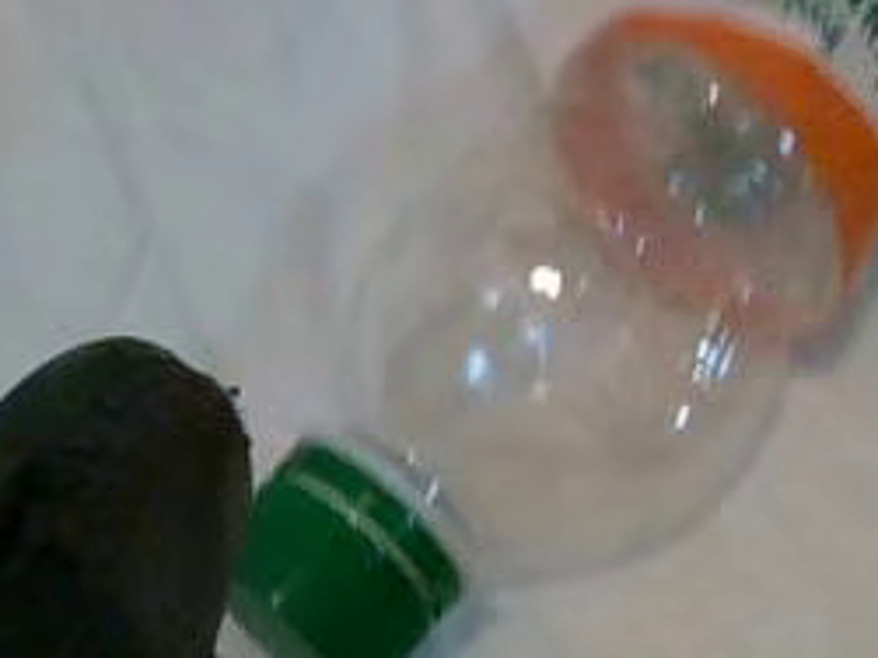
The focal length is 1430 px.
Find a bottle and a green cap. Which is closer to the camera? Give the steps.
Bottle: at (582, 313), depth ~ 22.8 cm
Green cap: at (348, 575), depth ~ 18.7 cm
Compare the depths: 18.7 < 22.8
Closer: green cap
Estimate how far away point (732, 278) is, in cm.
20.5
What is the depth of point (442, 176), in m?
0.244
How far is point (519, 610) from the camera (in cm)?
20.4
